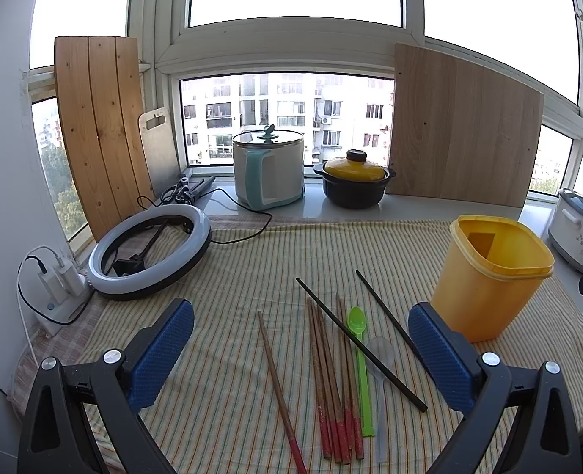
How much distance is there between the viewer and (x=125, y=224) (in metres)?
0.476

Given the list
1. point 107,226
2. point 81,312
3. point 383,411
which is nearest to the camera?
point 383,411

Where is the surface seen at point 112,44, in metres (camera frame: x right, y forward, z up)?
(-0.398, 0.346, 0.415)

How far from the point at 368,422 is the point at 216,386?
167 millimetres

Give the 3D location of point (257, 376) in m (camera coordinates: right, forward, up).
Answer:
(-0.038, 0.262, -0.156)

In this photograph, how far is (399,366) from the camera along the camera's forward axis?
265 millimetres

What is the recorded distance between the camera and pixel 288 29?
504 millimetres

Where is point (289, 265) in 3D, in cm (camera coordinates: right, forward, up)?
(-0.4, 42.5, -4.6)

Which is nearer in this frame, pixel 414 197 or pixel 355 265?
pixel 355 265

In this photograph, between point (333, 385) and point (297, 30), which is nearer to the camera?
point (333, 385)

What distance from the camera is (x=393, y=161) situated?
2.075ft

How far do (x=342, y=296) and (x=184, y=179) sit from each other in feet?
1.913

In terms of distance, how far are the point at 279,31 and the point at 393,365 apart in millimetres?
729

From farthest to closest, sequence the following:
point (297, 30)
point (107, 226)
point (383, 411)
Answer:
point (297, 30), point (107, 226), point (383, 411)

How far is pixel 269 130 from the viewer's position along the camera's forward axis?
561mm

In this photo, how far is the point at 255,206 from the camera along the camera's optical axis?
0.552 meters

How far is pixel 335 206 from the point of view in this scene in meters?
0.613

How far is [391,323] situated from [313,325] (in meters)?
0.107

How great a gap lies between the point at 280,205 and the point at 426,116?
446 mm

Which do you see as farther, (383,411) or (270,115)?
(270,115)

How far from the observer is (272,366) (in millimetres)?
271

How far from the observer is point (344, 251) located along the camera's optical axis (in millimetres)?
454

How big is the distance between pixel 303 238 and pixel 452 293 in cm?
29.0
